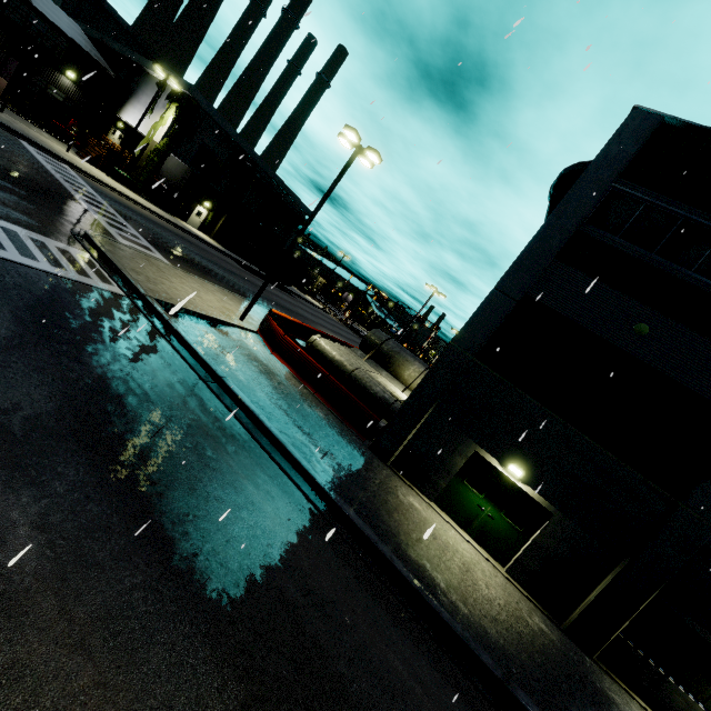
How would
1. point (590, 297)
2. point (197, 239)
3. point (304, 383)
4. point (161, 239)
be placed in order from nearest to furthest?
point (590, 297)
point (304, 383)
point (161, 239)
point (197, 239)

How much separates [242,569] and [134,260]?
45.5 ft

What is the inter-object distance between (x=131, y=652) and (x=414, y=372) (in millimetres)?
18644

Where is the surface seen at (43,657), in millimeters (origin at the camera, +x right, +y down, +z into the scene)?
(-2851, 2759, 3252)

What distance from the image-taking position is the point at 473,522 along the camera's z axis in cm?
1237

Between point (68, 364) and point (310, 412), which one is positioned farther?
point (310, 412)

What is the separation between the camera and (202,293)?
1714 centimetres

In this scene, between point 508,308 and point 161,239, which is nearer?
point 508,308

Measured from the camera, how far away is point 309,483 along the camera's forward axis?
8688mm

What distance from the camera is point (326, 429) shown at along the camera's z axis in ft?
42.4

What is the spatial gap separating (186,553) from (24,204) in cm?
1484

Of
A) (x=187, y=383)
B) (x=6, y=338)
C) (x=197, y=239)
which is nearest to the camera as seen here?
(x=6, y=338)

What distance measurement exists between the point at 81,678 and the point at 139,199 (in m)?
36.5

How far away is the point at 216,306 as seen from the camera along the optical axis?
55.1 ft

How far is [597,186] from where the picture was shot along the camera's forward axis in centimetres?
1209

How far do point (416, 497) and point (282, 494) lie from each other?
20.8 feet

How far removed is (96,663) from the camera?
3441 millimetres

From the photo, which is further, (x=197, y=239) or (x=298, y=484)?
(x=197, y=239)

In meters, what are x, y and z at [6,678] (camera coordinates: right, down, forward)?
(-2.95, 2.72, 3.00)

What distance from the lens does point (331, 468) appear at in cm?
1095

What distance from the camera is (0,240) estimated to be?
944 centimetres

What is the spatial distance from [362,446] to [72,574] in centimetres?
1024

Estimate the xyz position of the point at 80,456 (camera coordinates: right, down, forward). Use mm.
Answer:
(-4121, 1507, 5328)
